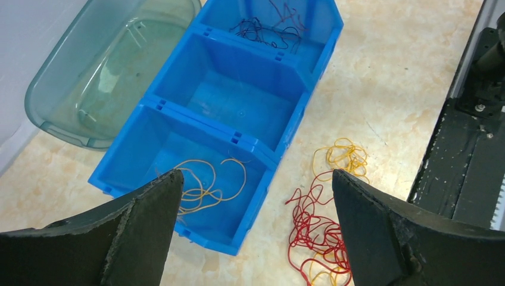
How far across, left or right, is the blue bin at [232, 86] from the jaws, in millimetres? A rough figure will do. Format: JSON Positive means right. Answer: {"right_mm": -50}
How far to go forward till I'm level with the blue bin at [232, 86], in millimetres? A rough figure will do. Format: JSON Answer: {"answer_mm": 348}
